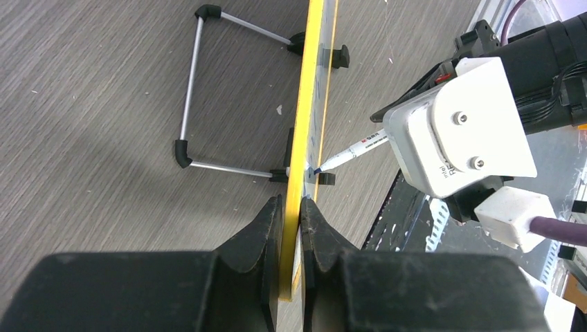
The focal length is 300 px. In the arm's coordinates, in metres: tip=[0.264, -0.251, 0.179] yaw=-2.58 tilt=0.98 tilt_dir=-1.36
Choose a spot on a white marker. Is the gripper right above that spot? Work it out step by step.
White marker: at (378, 138)
Going straight down, the gripper lands at: (214, 189)
Offset right in the picture ≈ 0.099 m
Offset up in the picture ≈ 0.043 m
Picture right, in the arm's axes = (cos(yaw), sin(yaw)) = (cos(-2.58), sin(-2.58)) = (-0.846, -0.533)
Picture up, in the arm's axes = (-sin(yaw), cos(yaw)) = (0.533, -0.846)
Move = offset right * picture right + offset up * picture up = 0.099 * (-0.846, -0.533) + 0.043 * (0.533, -0.846) = (-0.061, -0.089) m
Target = tip + move = (0.264, -0.251) + (-0.061, -0.089) = (0.203, -0.340) m
Length of the move = sqrt((-0.061)^2 + (-0.089)^2) = 0.108 m
Lined up (within 0.02 m)? 0.108 >= 0.02, so no
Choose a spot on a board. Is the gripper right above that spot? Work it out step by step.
Board: at (318, 44)
Going straight down, the gripper lands at: (214, 189)
Offset right in the picture ≈ 0.002 m
Offset up in the picture ≈ 0.071 m
Picture right, in the arm's axes = (cos(yaw), sin(yaw)) = (cos(-2.58), sin(-2.58)) = (-0.846, -0.533)
Picture up, in the arm's axes = (-sin(yaw), cos(yaw)) = (0.533, -0.846)
Move = offset right * picture right + offset up * picture up = 0.002 * (-0.846, -0.533) + 0.071 * (0.533, -0.846) = (0.036, -0.061) m
Target = tip + move = (0.264, -0.251) + (0.036, -0.061) = (0.300, -0.312) m
Length of the move = sqrt(0.036^2 + (-0.061)^2) = 0.071 m
Lined up (within 0.02 m)? 0.071 >= 0.02, so no
